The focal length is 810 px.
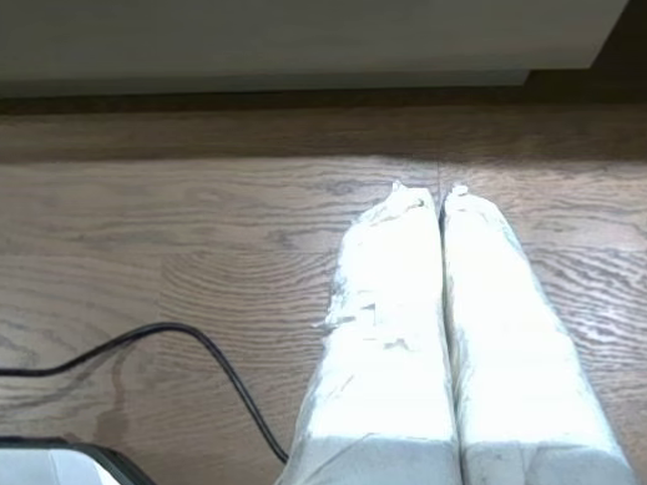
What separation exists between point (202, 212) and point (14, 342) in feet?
0.799

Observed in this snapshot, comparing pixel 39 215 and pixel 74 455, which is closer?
pixel 74 455

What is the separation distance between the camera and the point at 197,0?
0.708 metres

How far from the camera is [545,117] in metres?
0.903

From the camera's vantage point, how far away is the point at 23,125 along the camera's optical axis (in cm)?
94.1

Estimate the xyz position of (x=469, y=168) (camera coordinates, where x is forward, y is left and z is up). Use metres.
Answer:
(0.887, -0.162, 0.081)

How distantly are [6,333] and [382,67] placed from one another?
1.604 feet

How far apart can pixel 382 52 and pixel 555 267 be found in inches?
11.54

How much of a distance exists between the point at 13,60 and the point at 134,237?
0.217m

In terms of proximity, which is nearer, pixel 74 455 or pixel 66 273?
pixel 74 455

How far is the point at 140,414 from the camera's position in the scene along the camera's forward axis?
0.846 metres

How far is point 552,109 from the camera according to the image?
2.968 feet

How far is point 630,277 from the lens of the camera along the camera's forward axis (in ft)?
2.783

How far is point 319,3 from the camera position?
2.323 feet

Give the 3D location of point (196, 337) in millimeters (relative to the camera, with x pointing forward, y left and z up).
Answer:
(862, 135, -101)

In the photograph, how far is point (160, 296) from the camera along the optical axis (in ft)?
2.882

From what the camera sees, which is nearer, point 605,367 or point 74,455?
point 74,455

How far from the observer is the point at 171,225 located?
2.950 feet

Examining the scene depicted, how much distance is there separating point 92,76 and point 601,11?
507 millimetres

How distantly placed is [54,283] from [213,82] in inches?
11.00

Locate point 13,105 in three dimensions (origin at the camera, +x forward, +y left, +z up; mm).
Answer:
(948, 357, 158)
